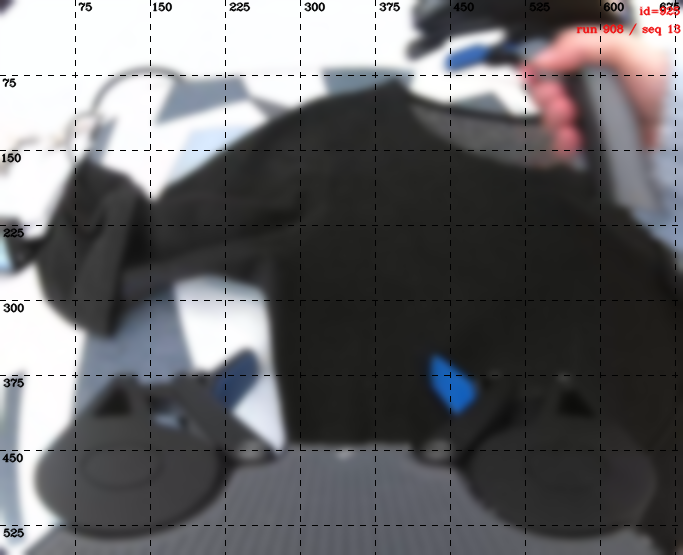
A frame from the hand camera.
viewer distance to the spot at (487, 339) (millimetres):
179
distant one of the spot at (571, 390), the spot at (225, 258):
spot at (225, 258)
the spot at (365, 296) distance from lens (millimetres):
194
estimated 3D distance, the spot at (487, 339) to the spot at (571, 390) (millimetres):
105
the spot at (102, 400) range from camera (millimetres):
70
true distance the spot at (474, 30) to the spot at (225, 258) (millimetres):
227
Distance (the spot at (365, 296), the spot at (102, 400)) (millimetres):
153
